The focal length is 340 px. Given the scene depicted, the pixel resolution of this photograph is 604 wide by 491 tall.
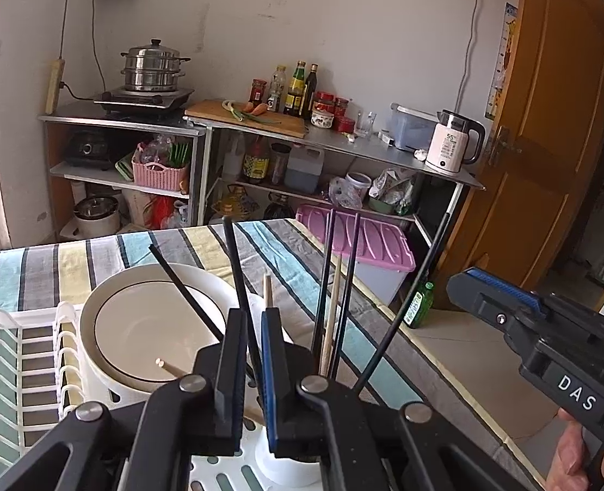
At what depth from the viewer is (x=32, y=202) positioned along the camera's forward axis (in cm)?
110.6

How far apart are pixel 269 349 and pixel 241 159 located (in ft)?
4.88

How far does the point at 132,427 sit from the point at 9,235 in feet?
4.89

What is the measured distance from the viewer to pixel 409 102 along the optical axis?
149.9 cm

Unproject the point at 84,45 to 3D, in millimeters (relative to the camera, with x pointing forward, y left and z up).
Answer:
(1087, 971, 926)

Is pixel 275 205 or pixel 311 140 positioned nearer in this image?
pixel 311 140

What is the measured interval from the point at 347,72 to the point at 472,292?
1.51 meters

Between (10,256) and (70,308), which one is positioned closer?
(70,308)

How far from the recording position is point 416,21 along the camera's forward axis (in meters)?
1.28

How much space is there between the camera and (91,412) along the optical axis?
2.40 inches

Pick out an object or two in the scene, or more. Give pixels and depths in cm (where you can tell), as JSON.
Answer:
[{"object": "striped cloth", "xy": [44, 276], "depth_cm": 35.2}, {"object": "leaning black chopstick", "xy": [395, 323]}, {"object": "plate", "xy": [147, 330], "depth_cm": 27.8}]

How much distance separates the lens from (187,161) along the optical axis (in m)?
1.22

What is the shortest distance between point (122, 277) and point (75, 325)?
0.285ft

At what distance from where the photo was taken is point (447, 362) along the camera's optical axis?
141.0 centimetres

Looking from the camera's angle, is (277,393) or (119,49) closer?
(277,393)

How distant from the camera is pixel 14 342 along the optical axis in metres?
0.25

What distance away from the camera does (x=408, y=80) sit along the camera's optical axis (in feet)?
4.73

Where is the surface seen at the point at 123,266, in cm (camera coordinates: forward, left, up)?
(41.5, 24.5, -3.1)
